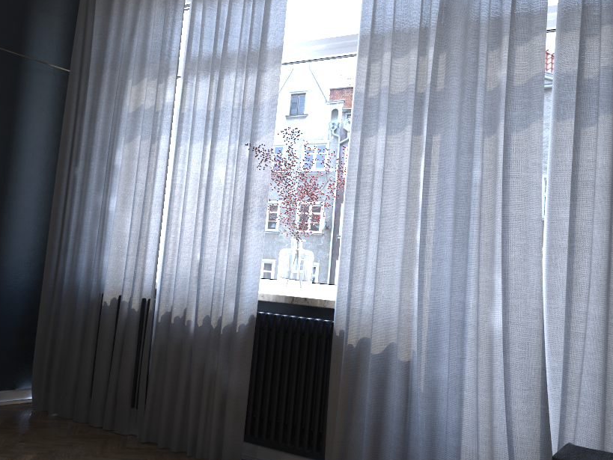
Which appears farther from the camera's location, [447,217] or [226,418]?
[226,418]

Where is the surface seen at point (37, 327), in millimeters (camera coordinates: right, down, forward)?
(-1745, 630, 4262)

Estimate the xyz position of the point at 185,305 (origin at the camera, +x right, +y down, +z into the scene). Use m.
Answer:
(-0.63, 0.40, 3.47)

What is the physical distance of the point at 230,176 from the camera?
3.36 metres

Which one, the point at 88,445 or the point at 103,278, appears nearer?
the point at 88,445

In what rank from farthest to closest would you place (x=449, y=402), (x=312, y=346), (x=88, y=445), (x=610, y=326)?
(x=88, y=445)
(x=312, y=346)
(x=449, y=402)
(x=610, y=326)

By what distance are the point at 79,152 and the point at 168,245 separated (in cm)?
107

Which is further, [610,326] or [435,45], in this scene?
[435,45]

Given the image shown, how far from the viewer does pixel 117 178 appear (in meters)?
3.91

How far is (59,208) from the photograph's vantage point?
4093 mm

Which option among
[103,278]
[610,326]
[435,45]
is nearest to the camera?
[610,326]

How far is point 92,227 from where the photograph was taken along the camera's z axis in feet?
12.8

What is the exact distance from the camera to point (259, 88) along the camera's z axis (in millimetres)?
3334

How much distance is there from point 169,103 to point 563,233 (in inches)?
88.9

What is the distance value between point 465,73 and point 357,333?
1.20 metres

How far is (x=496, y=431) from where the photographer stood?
2.56m

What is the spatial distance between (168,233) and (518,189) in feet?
5.98

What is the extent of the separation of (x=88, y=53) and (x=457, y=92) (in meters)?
2.48

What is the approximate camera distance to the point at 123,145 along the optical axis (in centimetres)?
384

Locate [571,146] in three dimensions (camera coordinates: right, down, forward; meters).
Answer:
(1.01, -0.32, 2.56)

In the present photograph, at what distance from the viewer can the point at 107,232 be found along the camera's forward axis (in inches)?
153

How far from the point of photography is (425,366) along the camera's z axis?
270 centimetres

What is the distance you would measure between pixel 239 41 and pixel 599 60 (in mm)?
1746
